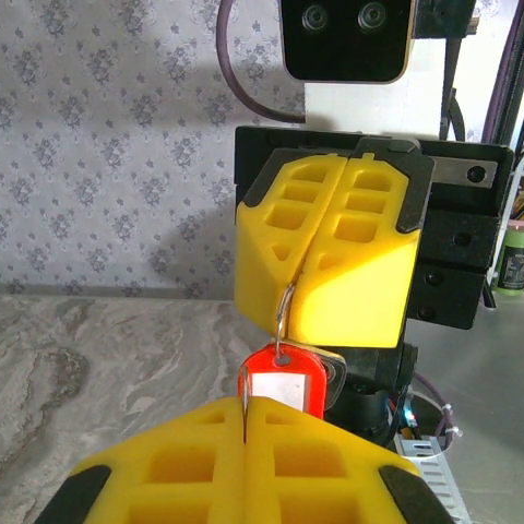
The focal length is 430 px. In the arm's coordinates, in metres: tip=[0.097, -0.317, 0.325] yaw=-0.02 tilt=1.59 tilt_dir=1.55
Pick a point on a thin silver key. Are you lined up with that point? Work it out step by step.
Thin silver key: pixel (245, 407)
Going straight down, the gripper lands: below the image
Gap right in the image ≈ 0.000 m
Gap up in the image ≈ -0.006 m (measured parallel to the ground, though from here the point appears above the landing spot)
Image right, in the arm's axes = (cos(yaw), sin(yaw)) = (cos(-0.02), sin(-0.02)) = (1.000, -0.020)
Image up, in the arm's axes = (-sin(yaw), cos(yaw)) = (0.020, 1.000)
Move = gap right * image right + gap up * image up = 0.000 * (1.000, -0.020) + (-0.006) * (0.020, 1.000) = (0.000, -0.006) m
New position = tip + move = (0.097, -0.317) + (0.000, -0.006) = (0.097, -0.323) m
Distance to move = sqrt(0.000^2 + (-0.006)^2) = 0.006 m
Lined up (within 0.02 m)? 0.006 < 0.02, so yes
